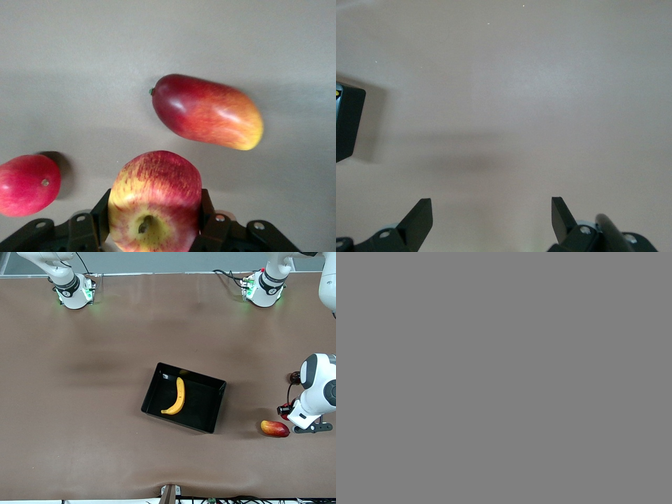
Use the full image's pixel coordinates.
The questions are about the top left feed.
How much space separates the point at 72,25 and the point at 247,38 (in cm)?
21.0

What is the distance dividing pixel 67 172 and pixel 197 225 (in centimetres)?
23.6

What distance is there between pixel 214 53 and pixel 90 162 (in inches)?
8.49

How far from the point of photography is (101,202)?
0.441ft

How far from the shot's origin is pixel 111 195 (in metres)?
0.129

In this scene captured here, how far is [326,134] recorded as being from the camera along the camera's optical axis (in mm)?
233

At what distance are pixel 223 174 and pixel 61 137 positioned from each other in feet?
0.745

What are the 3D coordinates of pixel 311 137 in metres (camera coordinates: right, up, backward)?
(0.166, -0.011, -0.236)

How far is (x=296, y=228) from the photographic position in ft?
0.853

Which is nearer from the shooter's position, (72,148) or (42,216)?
(72,148)

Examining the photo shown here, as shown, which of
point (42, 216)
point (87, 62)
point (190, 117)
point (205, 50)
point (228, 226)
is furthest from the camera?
point (42, 216)

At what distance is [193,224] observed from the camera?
0.122 m

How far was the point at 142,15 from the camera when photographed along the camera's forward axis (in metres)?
0.236

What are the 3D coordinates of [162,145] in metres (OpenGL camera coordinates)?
(-0.009, -0.023, -0.264)

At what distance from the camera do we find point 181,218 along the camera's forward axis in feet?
0.387

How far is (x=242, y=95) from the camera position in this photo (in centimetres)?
20.5

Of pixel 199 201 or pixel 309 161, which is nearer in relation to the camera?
pixel 199 201
